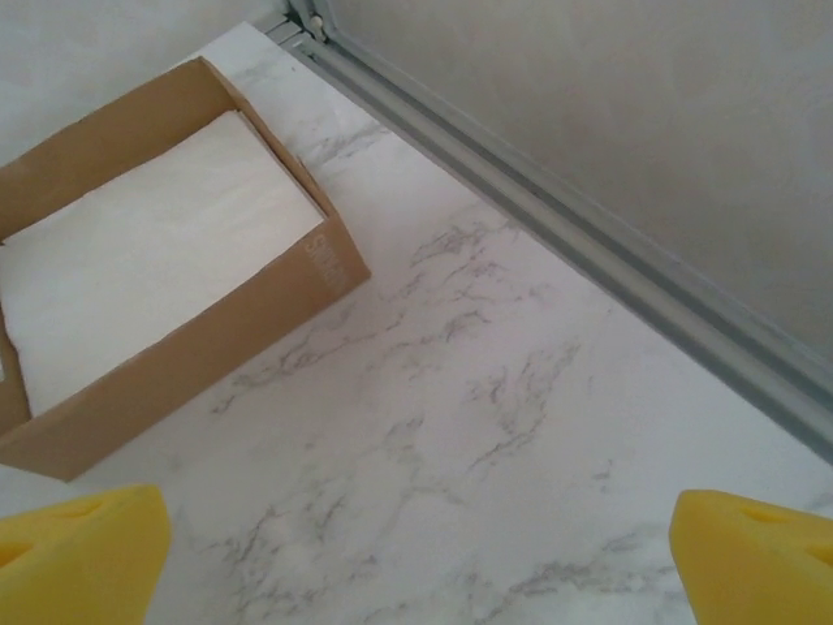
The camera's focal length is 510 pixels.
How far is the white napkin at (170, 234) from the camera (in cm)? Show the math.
True size ≈ 19.8 cm
Edges: (10, 335), (280, 166)
Size in the image = √((280 − 10)² + (335 − 166)²) = 319 px
Distance = focal length × true size ÷ size in the image = 510 × 19.8 ÷ 319 = 31.7 cm
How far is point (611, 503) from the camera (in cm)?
21.9
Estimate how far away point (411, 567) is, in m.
0.223
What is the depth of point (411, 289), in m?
0.294
